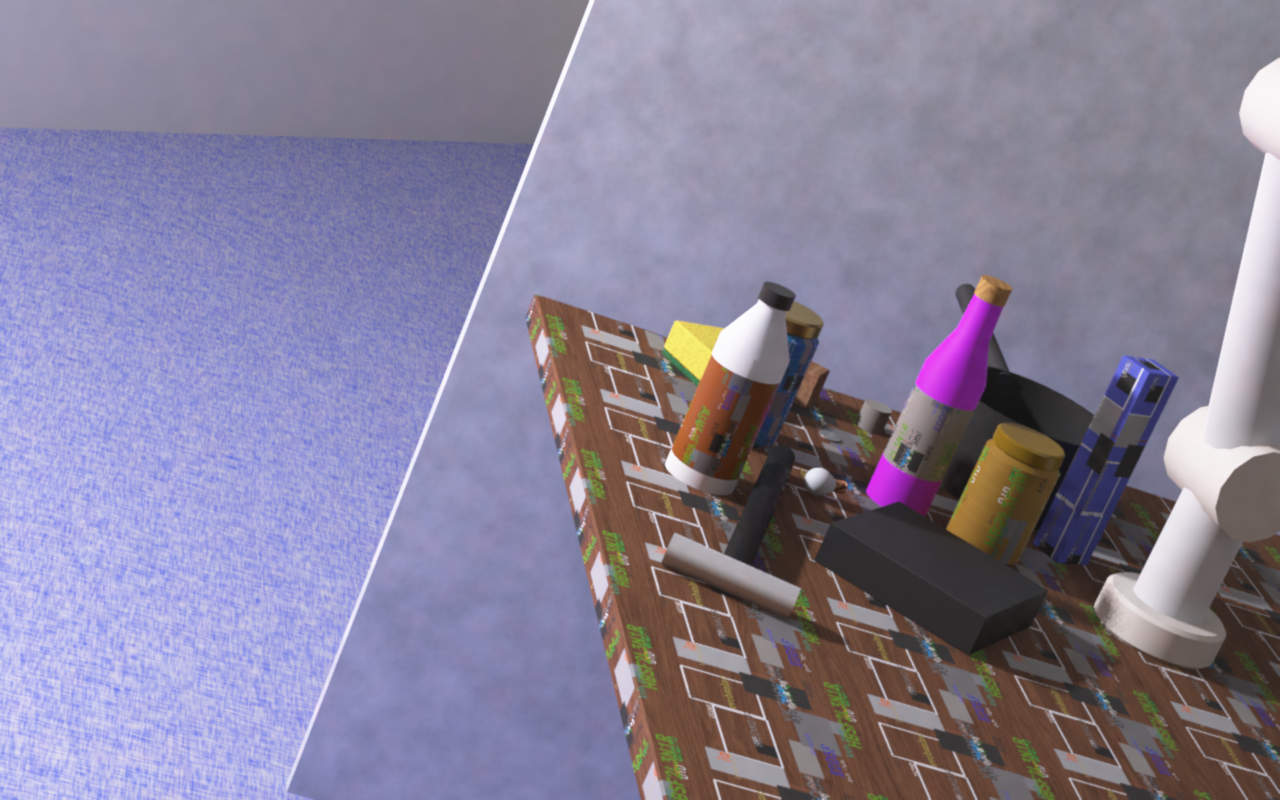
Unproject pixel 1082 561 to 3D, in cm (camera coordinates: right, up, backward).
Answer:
(41.9, -15.3, -247.7)

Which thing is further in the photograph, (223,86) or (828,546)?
(223,86)

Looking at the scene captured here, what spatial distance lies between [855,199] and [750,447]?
627 mm

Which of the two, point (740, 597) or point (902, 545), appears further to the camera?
point (902, 545)

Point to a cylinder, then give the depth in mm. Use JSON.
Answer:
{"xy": [873, 416], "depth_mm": 2596}

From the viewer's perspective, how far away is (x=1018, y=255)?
113.57 inches

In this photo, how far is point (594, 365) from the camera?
8.106 feet

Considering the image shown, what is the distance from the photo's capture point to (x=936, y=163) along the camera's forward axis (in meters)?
2.830

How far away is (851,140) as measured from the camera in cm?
280.8

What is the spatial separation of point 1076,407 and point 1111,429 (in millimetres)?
202

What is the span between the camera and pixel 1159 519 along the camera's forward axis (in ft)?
8.872

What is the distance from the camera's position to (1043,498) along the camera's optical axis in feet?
7.760

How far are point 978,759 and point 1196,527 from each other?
1.419 feet

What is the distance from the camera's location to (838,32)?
2.759 metres

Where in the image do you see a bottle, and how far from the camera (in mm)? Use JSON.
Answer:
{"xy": [940, 406], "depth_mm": 2377}

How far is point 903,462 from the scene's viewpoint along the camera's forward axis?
240.0 cm

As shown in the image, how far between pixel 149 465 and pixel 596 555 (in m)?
1.746

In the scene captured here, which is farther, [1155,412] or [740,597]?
[1155,412]

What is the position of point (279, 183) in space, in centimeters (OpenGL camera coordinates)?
(-70.1, 42.1, -508.9)
